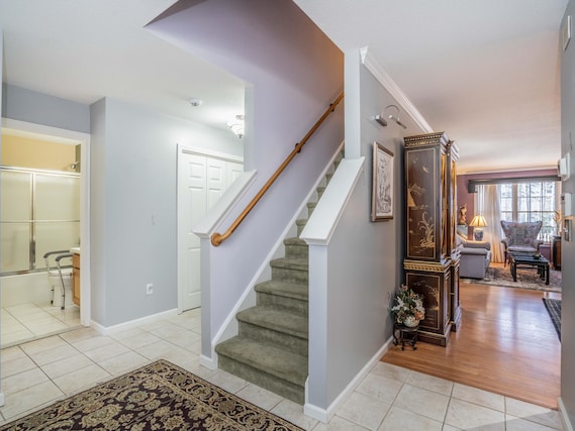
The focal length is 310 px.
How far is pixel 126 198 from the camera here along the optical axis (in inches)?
132

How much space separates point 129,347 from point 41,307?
7.49 feet

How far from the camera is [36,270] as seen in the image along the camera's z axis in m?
4.68

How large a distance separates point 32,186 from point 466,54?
5.84m

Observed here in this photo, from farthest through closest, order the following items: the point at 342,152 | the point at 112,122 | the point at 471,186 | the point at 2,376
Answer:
the point at 471,186 → the point at 342,152 → the point at 112,122 → the point at 2,376

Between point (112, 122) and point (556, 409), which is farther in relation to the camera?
point (112, 122)

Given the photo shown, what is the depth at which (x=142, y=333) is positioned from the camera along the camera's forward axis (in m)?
3.21

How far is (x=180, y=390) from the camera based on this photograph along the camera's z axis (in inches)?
84.5

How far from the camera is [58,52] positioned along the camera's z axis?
232 cm

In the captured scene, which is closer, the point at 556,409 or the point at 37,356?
the point at 556,409

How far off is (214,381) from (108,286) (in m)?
1.68

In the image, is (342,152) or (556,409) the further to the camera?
(342,152)

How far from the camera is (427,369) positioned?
2.46 meters

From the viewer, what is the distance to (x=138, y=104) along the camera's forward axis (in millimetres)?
3366

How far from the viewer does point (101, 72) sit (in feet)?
8.61

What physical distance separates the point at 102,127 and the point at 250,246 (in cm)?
200

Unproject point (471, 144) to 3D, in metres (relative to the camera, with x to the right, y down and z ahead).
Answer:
(3.20, -1.23, 5.30)

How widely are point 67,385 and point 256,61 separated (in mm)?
3069

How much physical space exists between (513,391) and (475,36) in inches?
96.7

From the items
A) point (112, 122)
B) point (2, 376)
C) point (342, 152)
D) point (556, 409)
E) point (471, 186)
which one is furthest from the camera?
point (471, 186)

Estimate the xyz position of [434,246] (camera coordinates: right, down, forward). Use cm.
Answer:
(141, 30, 293)

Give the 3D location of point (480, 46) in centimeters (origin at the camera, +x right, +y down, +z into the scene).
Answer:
(136, -119, 214)

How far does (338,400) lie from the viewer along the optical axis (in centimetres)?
195
